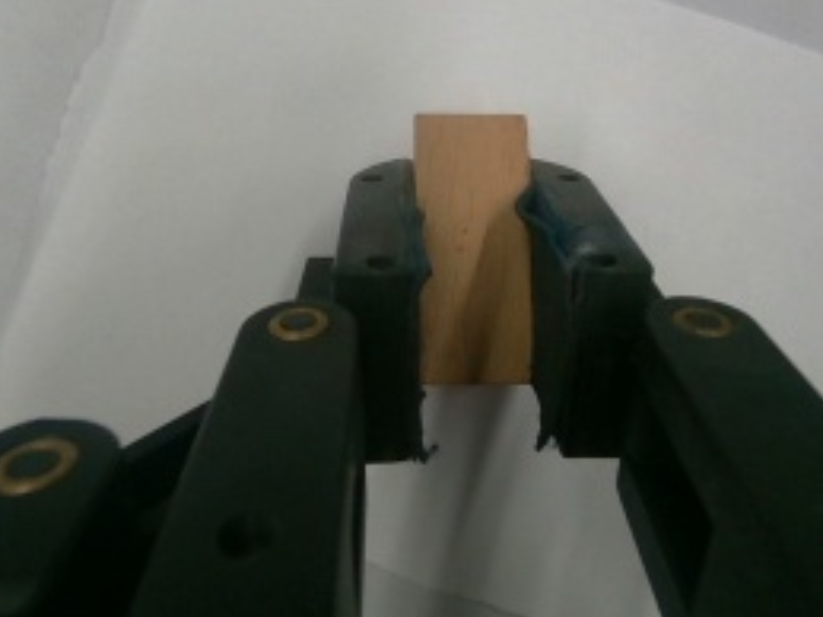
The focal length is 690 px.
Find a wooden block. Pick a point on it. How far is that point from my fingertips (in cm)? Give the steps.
Where the fingertips would meet: pixel (459, 237), depth ~ 10.8 cm
Wooden block: pixel (471, 163), depth ~ 9.5 cm
Ahead = object depth - fingertip depth = 9.5 - 10.8 = -1.3 cm
Right of the fingertips ~ 0.1 cm
Down from the fingertips ~ -1.0 cm
Distance = sqrt(ahead**2 + right**2 + down**2) = sqrt((-1.3)**2 + 0.1**2 + (-1.0)**2) = 1.6 cm
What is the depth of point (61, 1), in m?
0.114
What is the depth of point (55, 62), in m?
0.112
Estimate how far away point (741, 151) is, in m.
0.116
